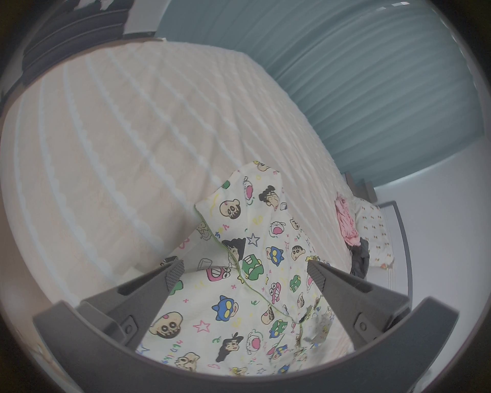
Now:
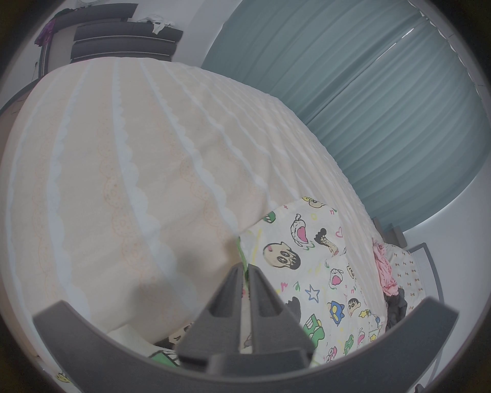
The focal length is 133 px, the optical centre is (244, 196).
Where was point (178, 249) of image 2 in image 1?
[150, 221]
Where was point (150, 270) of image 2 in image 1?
[137, 236]
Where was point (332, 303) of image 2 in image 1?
[272, 248]
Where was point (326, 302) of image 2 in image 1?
[266, 247]
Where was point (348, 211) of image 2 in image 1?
[307, 169]
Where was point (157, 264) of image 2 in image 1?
[140, 232]
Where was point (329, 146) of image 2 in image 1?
[301, 100]
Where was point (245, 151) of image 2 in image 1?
[191, 136]
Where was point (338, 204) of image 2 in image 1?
[294, 163]
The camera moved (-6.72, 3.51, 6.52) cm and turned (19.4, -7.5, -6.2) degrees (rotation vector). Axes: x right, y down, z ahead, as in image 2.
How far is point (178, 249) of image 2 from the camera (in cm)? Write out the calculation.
In image 1: (150, 221)
Lens distortion: too large to triangulate
Depth by eye ≈ 9.8 cm
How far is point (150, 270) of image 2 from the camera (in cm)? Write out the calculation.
In image 1: (137, 236)
Lens distortion: too large to triangulate
Depth by eye ≈ 7.7 cm
